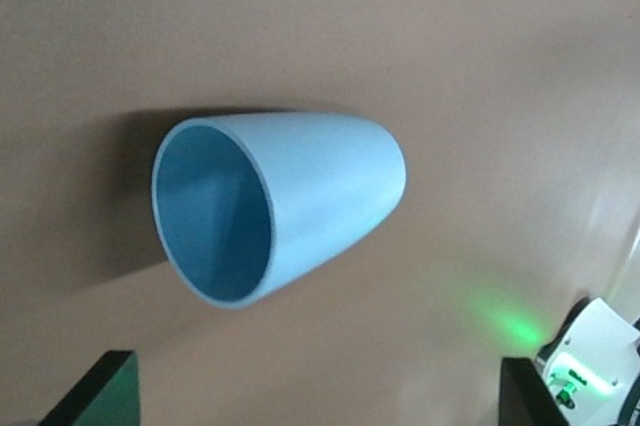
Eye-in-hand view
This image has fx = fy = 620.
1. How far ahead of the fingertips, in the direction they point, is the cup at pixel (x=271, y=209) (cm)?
about 6.7 centimeters
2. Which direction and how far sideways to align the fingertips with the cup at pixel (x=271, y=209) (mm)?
22 millimeters to the left
